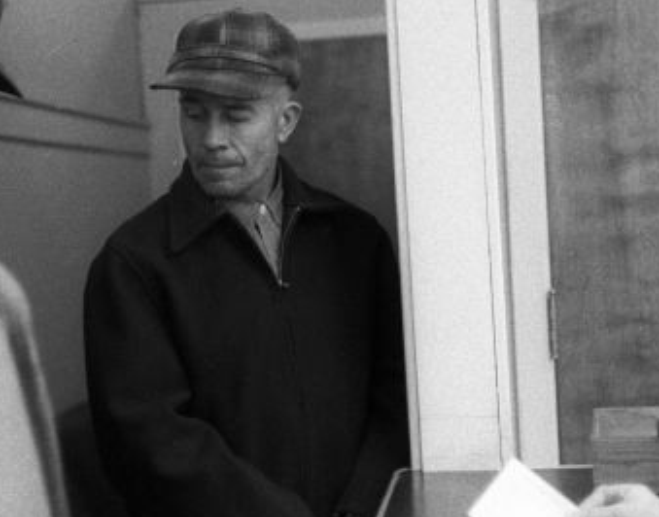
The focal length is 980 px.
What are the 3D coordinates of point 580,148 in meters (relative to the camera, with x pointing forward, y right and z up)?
(2.05, 0.53, 0.23)

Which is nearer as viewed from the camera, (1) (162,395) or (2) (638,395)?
(1) (162,395)

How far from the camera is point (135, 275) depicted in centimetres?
89

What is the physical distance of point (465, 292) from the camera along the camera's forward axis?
1414mm

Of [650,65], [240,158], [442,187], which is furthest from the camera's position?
[650,65]

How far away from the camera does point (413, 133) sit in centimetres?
137

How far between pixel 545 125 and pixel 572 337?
1.51 feet

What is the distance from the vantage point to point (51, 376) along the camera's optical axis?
731mm

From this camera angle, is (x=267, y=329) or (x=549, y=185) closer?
(x=267, y=329)

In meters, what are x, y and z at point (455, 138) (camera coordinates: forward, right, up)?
(1.38, 0.18, 0.17)

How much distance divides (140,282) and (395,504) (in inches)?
23.2

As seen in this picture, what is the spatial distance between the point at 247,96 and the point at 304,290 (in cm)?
21

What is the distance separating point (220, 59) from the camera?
92cm

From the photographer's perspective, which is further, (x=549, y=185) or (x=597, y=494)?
(x=549, y=185)

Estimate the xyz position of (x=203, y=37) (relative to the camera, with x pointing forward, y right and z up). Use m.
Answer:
(0.91, -0.12, 0.20)

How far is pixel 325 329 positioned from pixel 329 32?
1.18 ft

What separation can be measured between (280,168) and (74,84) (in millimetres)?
240

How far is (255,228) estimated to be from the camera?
96cm

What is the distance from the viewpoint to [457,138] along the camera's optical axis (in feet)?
4.52

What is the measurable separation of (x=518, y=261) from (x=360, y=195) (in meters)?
0.87

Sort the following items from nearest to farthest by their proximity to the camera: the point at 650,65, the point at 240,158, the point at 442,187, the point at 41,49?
the point at 41,49, the point at 240,158, the point at 442,187, the point at 650,65

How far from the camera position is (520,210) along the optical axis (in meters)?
2.07

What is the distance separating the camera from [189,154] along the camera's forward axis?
0.90 meters
